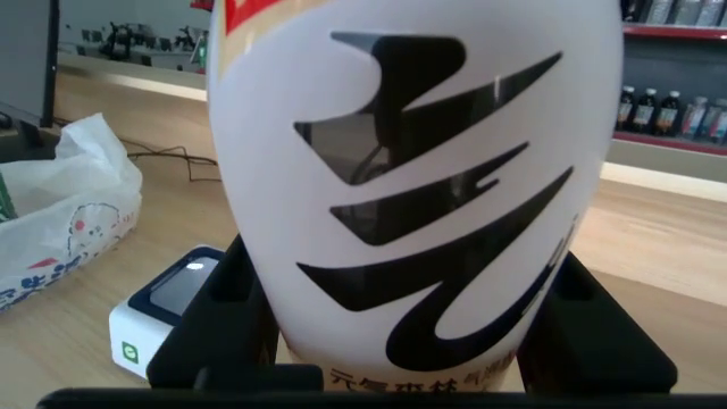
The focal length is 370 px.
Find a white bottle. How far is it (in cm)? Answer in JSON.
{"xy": [410, 194], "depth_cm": 5.6}
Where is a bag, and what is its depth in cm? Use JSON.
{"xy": [84, 209], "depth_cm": 42.0}
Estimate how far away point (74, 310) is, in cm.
37.1
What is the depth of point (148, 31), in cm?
341.9
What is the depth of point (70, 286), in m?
0.40
